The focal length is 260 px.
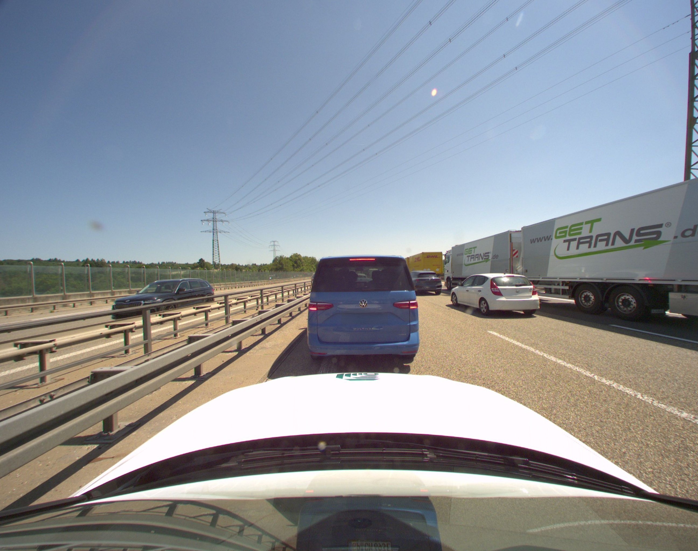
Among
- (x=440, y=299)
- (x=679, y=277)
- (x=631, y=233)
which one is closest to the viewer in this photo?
(x=679, y=277)

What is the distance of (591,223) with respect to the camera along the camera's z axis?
351 inches

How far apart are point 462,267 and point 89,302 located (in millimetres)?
30549

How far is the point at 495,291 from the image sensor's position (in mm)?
8883

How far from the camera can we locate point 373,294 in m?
4.14

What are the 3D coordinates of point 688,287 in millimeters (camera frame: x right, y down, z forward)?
(8783, 360, 6859)

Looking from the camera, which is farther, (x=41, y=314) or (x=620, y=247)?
(x=41, y=314)

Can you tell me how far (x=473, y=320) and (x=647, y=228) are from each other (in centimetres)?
519

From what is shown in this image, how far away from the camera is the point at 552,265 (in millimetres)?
10647

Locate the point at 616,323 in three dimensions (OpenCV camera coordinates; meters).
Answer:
(7.40, 1.38, 7.37)

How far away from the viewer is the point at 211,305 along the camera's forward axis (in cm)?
865

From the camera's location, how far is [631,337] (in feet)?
19.0

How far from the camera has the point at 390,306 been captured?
13.5 feet

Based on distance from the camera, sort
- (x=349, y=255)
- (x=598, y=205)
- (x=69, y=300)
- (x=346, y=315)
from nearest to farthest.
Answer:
(x=346, y=315)
(x=349, y=255)
(x=598, y=205)
(x=69, y=300)

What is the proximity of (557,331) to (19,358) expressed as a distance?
10226 mm

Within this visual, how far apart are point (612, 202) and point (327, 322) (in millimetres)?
9779

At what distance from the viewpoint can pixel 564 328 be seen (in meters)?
7.00

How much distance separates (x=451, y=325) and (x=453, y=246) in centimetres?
1530

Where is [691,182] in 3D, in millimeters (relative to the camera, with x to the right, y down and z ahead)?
(7966, -2131, 6164)

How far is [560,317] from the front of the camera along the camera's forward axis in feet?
27.7

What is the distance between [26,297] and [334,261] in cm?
2726

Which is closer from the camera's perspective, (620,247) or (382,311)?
(382,311)

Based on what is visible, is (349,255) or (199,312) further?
(199,312)
